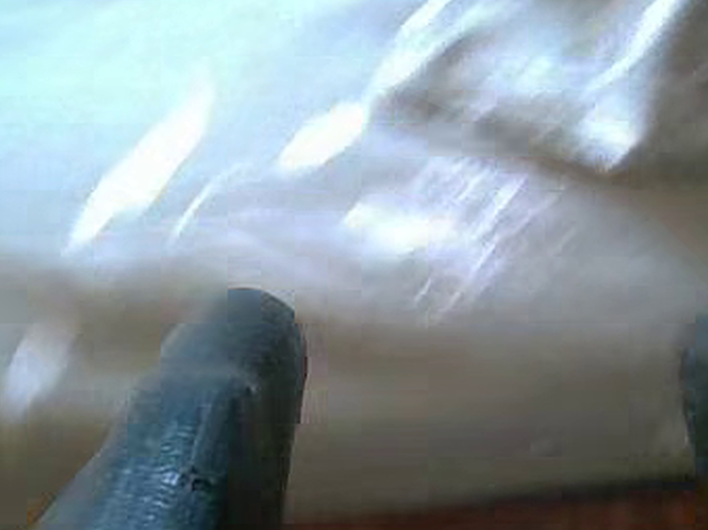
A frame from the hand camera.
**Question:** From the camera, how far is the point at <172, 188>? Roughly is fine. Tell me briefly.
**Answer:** 0.29 metres, roughly.

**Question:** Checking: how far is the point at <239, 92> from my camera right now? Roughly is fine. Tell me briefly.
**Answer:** Roughly 0.30 metres from the viewpoint.

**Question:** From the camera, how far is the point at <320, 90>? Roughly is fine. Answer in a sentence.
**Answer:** The depth is 0.30 metres.

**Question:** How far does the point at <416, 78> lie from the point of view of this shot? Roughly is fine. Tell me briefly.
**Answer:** Roughly 0.29 metres from the viewpoint.

